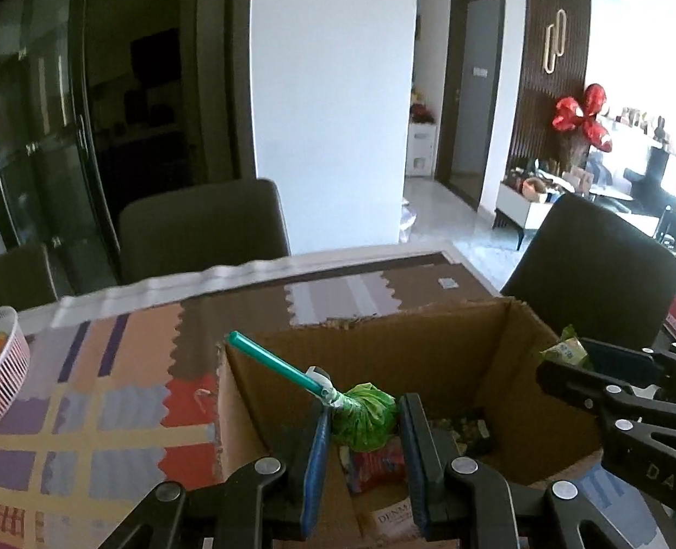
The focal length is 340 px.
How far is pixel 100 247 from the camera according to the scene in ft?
4.365

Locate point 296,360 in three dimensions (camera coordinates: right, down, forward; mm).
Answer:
(-30, 60, 229)

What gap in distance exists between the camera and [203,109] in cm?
121.4

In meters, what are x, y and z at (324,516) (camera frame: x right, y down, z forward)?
(-0.016, 0.201, 0.227)

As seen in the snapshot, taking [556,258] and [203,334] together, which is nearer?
[203,334]

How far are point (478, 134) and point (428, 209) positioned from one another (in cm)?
101.2

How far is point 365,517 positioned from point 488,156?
2.702m

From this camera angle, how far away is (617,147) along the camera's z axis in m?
2.162

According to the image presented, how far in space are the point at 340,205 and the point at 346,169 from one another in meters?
0.156

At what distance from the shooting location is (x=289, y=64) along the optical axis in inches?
40.12

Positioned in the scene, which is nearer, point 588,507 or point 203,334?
point 588,507

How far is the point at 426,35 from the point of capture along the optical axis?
9.603 ft

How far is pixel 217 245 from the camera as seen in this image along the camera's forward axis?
2.153ft

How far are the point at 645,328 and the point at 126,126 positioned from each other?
3.693 metres

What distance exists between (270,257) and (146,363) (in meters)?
0.353

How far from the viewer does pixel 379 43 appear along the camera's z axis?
1.022 m

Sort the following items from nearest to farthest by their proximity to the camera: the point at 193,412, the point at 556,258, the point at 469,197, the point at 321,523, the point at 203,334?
the point at 321,523
the point at 193,412
the point at 203,334
the point at 556,258
the point at 469,197

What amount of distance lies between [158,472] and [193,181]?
146.2 cm

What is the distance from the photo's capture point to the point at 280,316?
0.460 meters

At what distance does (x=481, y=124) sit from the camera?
2790 mm

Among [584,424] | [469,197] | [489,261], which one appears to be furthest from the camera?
[469,197]

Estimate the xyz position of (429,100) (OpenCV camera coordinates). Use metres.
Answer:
(0.944, -1.924, 3.199)

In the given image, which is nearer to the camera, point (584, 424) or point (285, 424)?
point (584, 424)
